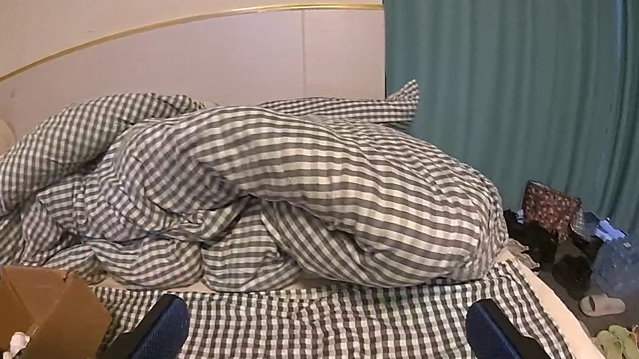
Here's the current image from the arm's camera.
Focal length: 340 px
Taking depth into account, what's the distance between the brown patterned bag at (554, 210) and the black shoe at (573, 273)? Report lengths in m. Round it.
0.40
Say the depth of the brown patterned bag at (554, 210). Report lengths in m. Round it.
1.62
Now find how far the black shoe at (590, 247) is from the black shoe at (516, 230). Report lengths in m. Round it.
0.54
